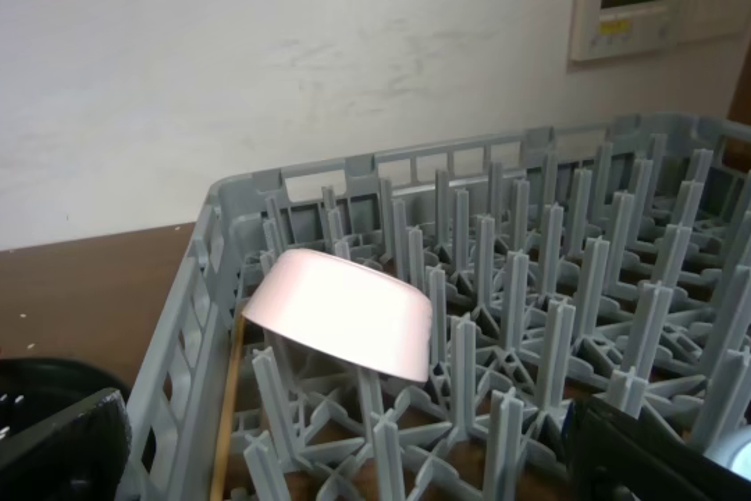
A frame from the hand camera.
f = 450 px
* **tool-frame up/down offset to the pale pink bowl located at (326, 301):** Down: 52 millimeters
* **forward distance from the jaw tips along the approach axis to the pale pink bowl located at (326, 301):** 132 millimeters
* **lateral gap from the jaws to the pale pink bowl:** Left: 8 millimeters
